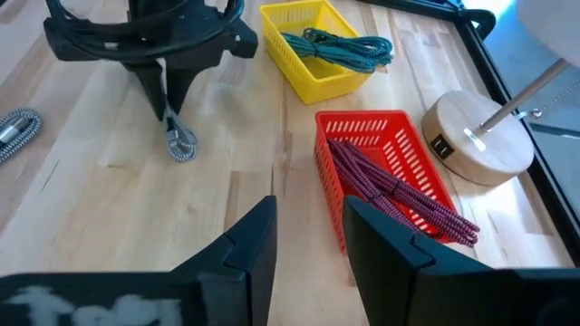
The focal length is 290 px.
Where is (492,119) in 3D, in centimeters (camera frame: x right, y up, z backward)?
(25.9, 5.4, -37.0)

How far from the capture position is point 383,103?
1.386 feet

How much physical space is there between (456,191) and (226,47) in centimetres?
31.4

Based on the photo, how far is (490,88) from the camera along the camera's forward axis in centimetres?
49.1

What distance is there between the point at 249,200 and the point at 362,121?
0.150 metres

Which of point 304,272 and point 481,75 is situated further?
point 481,75

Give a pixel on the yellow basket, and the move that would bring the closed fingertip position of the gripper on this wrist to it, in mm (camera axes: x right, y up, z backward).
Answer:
(328, 88), offset (39, 110, -259)

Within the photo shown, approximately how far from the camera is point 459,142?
36.1 cm

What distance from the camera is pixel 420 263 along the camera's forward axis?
6.3cm

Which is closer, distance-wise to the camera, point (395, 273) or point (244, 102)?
point (395, 273)

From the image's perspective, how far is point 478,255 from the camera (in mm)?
320

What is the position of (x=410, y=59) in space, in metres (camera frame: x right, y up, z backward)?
(0.206, 0.173, -0.496)

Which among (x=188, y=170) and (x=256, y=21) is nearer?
(x=188, y=170)

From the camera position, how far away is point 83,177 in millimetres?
279

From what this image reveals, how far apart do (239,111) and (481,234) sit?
31.8cm

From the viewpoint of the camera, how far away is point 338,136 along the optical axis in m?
0.336

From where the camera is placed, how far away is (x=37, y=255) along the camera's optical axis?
0.778ft

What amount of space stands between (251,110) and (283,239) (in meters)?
0.165
